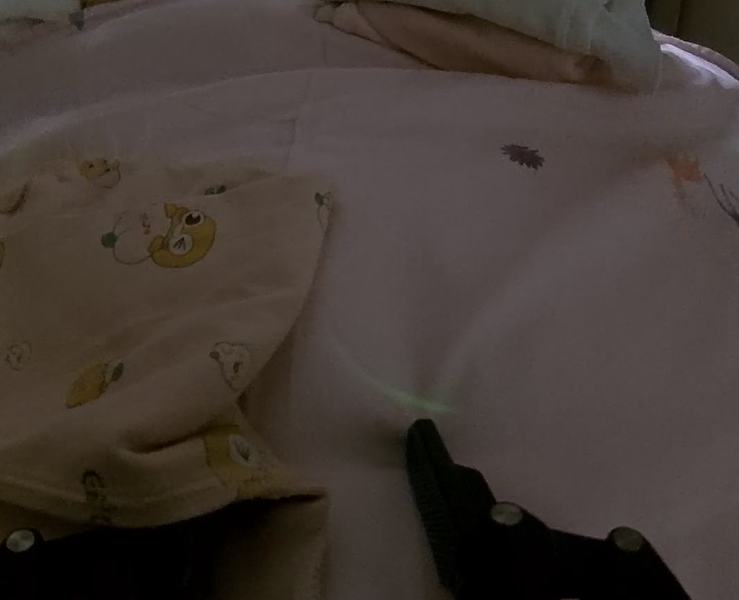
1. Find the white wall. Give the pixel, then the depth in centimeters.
not found
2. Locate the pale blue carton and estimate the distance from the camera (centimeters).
not in this picture
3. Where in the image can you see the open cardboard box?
not visible
4. How far is the spot at <378, 416> from me, looking through this camera (centimeters)?
10.5
5. How much distance separates the camera from the pink bedsheet at <537, 291> (centimeters)?
13.6
6. How far do you reckon the spot at <154, 302> is from the spot at <609, 183> (centimeters)?
21.0
